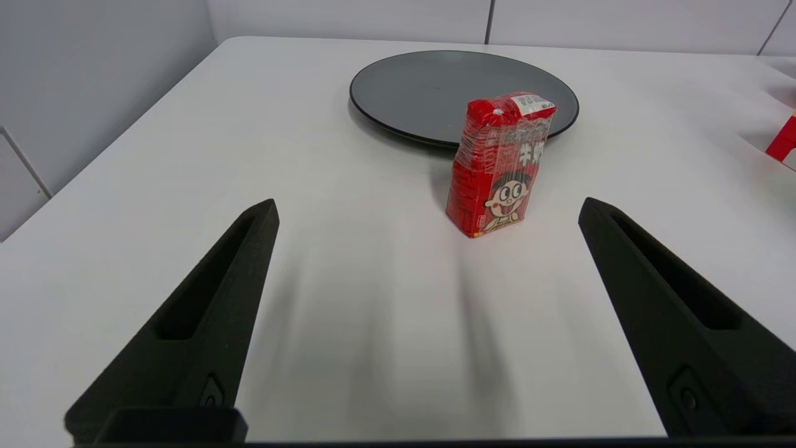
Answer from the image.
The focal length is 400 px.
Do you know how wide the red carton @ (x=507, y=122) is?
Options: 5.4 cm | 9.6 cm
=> 5.4 cm
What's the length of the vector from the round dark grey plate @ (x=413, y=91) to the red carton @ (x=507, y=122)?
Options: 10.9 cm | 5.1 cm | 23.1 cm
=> 23.1 cm
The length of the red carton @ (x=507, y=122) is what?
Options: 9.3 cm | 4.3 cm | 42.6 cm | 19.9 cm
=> 9.3 cm
